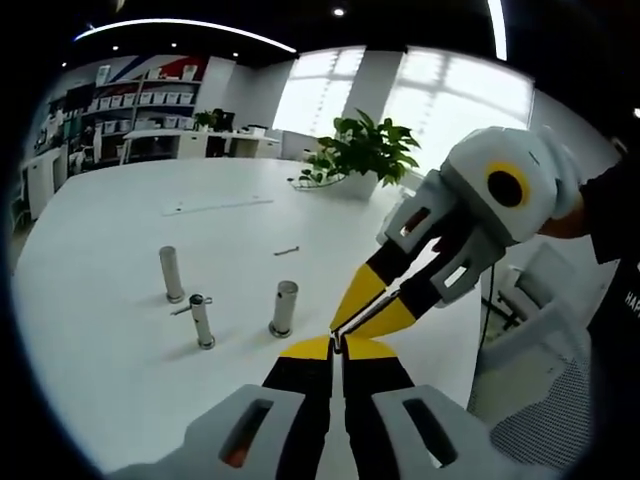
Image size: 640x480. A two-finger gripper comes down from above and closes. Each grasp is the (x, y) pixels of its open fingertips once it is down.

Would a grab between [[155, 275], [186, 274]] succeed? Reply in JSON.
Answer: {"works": true}

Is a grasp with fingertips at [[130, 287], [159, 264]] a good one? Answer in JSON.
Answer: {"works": false, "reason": "slips"}

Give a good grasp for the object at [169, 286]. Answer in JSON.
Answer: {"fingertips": [[154, 277], [187, 270]]}

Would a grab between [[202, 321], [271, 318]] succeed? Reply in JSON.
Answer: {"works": false, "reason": "finger_hits_object"}

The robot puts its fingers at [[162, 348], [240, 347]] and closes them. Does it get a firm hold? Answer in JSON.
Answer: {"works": false, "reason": "misses"}

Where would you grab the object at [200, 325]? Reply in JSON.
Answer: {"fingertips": [[174, 329], [227, 316]]}

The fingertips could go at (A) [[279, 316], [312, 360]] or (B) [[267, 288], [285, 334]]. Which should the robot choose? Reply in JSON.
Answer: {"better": "B", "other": "finger_hits_object"}

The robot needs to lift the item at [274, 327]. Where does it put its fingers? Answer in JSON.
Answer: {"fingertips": [[272, 290], [298, 328]]}

